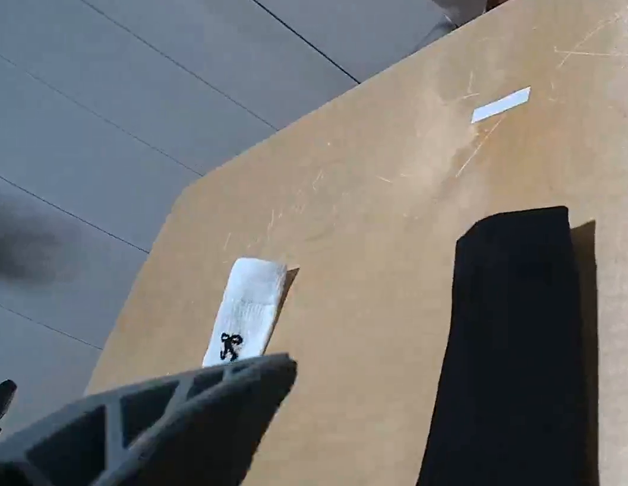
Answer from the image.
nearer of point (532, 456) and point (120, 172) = point (532, 456)
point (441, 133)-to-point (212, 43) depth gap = 2.09 metres
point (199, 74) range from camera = 2.64 metres
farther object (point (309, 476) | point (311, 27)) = point (311, 27)
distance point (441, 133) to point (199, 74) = 2.45 metres
